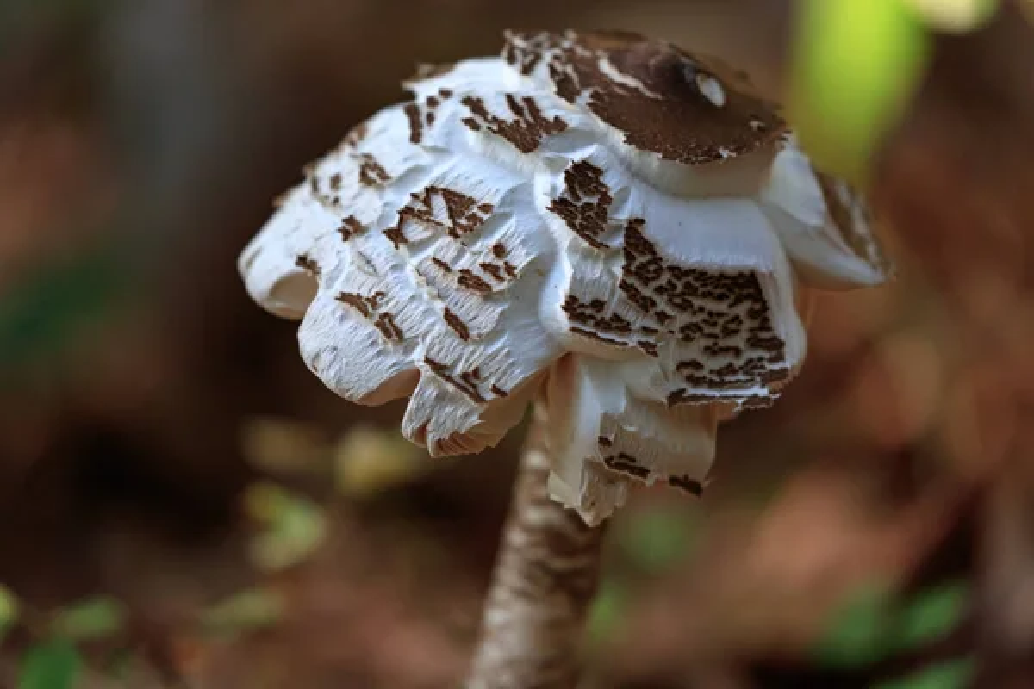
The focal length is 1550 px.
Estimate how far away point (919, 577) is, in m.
0.371
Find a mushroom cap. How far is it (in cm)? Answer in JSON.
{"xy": [566, 255], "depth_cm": 20.9}
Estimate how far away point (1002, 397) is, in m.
0.403
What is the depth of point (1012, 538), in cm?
36.0
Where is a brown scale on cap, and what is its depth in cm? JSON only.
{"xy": [655, 93], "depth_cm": 22.3}
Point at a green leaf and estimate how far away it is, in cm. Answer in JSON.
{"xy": [283, 526], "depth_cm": 31.9}
